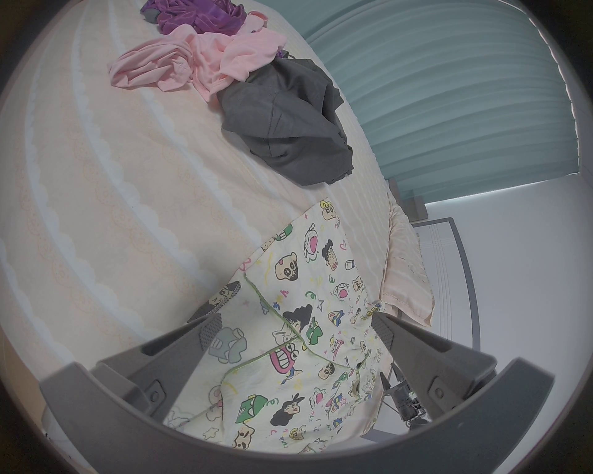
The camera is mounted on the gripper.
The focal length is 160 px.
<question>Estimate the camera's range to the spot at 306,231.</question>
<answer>265 mm</answer>
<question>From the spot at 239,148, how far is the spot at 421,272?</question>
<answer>1003 mm</answer>
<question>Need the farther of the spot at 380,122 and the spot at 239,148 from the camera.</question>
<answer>the spot at 380,122</answer>
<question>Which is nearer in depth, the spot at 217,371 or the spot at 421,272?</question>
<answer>the spot at 217,371</answer>
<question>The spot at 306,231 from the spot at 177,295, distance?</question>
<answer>202 mm</answer>
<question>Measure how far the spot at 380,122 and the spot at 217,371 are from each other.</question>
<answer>1570 mm</answer>
